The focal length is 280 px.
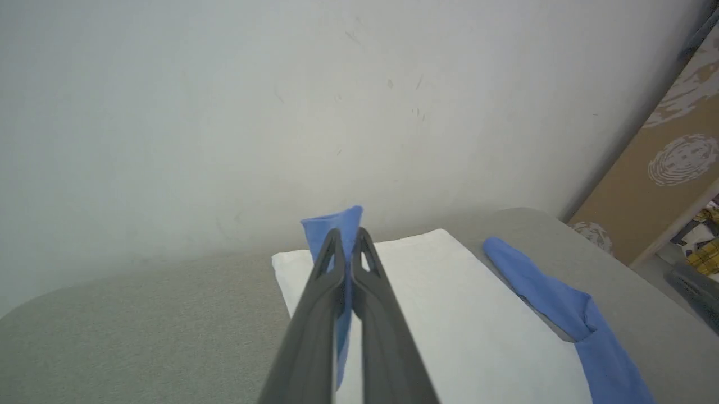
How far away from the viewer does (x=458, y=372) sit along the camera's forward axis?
31.8 cm

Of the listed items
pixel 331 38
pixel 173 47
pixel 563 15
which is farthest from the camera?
pixel 563 15

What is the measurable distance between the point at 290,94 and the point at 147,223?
335 millimetres

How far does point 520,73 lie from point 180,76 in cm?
64.9

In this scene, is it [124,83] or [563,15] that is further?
[563,15]

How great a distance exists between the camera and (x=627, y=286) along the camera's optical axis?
495 millimetres

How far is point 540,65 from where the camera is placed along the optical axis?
60.9 centimetres

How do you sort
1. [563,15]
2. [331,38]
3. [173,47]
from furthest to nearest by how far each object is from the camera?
[563,15], [331,38], [173,47]

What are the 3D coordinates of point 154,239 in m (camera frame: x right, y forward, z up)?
(-0.373, 0.500, -0.084)

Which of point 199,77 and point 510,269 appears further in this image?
point 510,269

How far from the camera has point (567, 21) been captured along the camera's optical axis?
1.855 ft

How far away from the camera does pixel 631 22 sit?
644 millimetres

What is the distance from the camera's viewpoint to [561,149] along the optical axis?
0.86 metres

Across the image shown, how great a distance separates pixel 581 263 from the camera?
532 mm

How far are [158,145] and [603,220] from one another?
1363 millimetres

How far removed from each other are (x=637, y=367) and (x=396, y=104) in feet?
1.81

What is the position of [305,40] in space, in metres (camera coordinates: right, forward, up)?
(-0.075, 0.399, 0.225)

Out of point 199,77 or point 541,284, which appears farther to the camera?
point 541,284

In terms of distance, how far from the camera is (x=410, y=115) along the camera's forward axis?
552 millimetres

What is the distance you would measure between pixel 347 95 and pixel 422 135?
0.20m

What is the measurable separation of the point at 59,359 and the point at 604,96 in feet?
4.11

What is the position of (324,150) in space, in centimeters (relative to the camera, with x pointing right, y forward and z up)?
(-6.1, 52.3, 8.3)

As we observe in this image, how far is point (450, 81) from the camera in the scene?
0.54 metres
